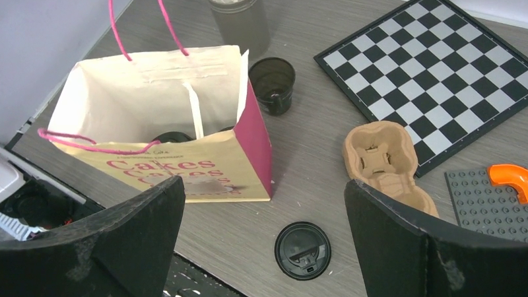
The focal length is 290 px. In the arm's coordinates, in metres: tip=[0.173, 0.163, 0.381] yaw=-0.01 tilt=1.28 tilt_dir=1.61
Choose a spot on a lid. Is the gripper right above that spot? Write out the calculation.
Lid: at (303, 249)
Spot straight below the gripper: (299, 245)
Gap right in the picture ≈ 0.006 m
Gap up in the picture ≈ -0.007 m
Picture right, in the arm's axes = (cos(yaw), sin(yaw)) = (cos(-0.01), sin(-0.01)) = (1.000, -0.010)
Picture up, in the arm's axes = (-sin(yaw), cos(yaw)) = (0.010, 1.000)
Move = gap right · picture right + gap up · picture up = 0.006 · (1.000, -0.010) + (-0.007) · (0.010, 1.000) = (0.006, -0.007) m
Goal = tip + move = (0.173, 0.163) + (0.006, -0.007) = (0.179, 0.156) m
Distance to move = √(0.006² + (-0.007)²) = 0.009 m
Lined up (within 0.02 m)? 0.009 < 0.02, so yes
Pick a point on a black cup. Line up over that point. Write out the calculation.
Black cup: at (272, 71)
Spot straight below the gripper: (299, 245)
Gap right in the picture ≈ -0.035 m
Gap up in the picture ≈ 0.311 m
Picture right, in the arm's axes = (cos(yaw), sin(yaw)) = (cos(-0.01), sin(-0.01)) = (1.000, -0.010)
Picture up, in the arm's axes = (-sin(yaw), cos(yaw)) = (0.010, 1.000)
Move = gap right · picture right + gap up · picture up = -0.035 · (1.000, -0.010) + 0.311 · (0.010, 1.000) = (-0.032, 0.311) m
Goal = tip + move = (0.173, 0.163) + (-0.032, 0.311) = (0.141, 0.474) m
Distance to move = √((-0.032)² + 0.311²) = 0.313 m
Lined up before moving (within 0.02 m)? 0.313 ≥ 0.02, so no
